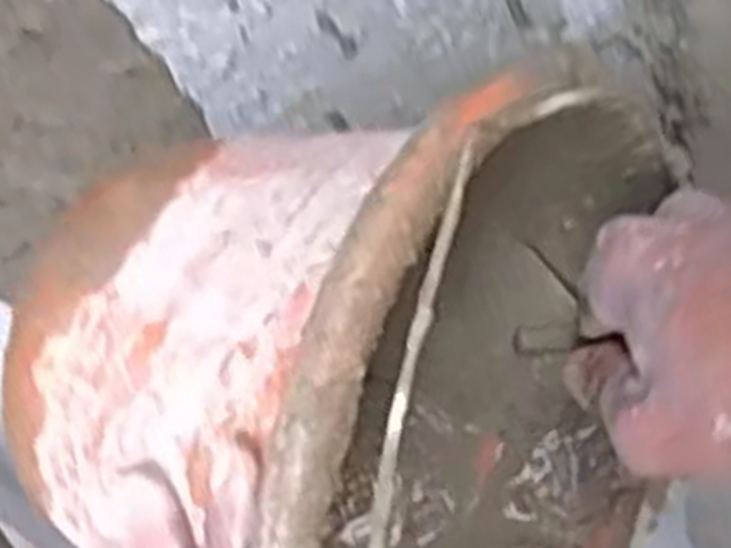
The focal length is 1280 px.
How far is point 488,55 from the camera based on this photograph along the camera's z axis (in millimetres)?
613

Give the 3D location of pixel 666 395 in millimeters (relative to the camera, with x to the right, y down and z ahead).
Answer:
(91, 37, 379)

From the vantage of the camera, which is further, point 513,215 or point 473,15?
point 473,15

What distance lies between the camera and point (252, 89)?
0.66 m

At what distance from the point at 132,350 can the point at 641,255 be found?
0.16 metres

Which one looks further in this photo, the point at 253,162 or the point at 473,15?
the point at 473,15

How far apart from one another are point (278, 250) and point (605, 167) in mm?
143

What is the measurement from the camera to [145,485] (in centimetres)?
38.1

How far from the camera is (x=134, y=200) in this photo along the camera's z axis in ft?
1.47

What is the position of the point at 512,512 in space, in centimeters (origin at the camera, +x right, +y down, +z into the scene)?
(6.1, 10.0, 53.3)

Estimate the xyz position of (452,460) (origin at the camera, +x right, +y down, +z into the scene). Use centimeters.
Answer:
(3.7, 7.9, 54.3)

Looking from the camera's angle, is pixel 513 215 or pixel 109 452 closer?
pixel 109 452

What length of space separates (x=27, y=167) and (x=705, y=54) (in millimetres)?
373

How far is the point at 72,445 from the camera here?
0.42 m

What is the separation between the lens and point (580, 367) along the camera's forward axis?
0.45 meters

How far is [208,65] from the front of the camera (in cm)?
64.7

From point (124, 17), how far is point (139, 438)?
29.2 cm

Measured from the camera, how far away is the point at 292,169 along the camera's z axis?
16.52 inches

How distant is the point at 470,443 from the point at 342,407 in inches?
9.01

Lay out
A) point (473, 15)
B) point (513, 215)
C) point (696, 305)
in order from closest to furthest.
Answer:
point (696, 305) < point (513, 215) < point (473, 15)

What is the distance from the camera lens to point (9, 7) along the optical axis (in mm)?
635

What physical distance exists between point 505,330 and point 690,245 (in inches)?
5.93

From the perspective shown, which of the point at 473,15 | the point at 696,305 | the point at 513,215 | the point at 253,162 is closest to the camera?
the point at 696,305
